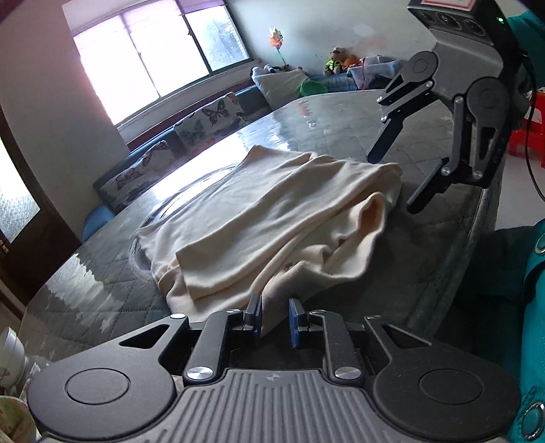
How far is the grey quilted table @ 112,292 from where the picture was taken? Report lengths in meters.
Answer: 0.305
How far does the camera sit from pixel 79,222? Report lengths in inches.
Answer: 61.9
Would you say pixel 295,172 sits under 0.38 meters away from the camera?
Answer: Yes.
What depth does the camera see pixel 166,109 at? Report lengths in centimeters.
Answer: 227.2
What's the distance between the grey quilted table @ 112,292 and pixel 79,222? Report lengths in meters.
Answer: 1.842
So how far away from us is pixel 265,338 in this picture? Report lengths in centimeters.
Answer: 17.1
